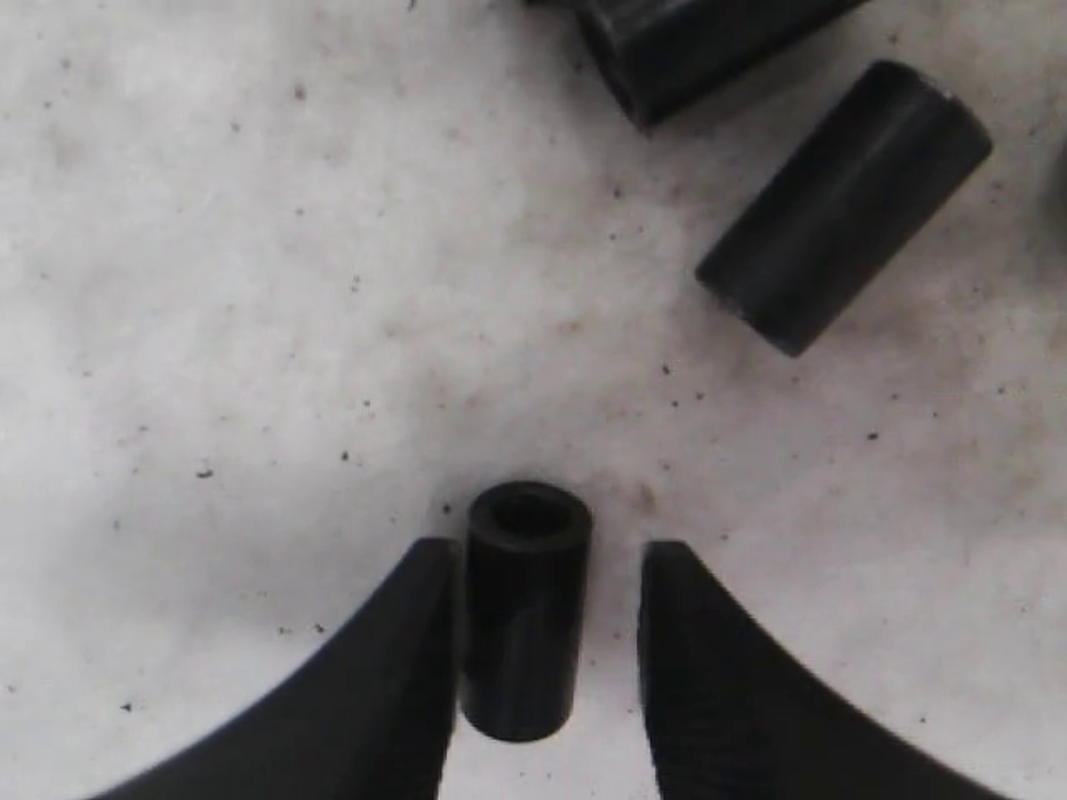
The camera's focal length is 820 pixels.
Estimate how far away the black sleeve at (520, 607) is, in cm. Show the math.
True size ~ 3.7 cm
Edges: (507, 740), (534, 482)
Size in the image = sqrt((534 - 507)**2 + (740 - 482)**2) = 259 px
Distance from the camera = focal length * true size / size in the image = 820 * 3.7 / 259 = 11.7 cm
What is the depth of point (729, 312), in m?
0.116
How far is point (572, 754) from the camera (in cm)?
14.6
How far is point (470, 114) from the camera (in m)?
0.101
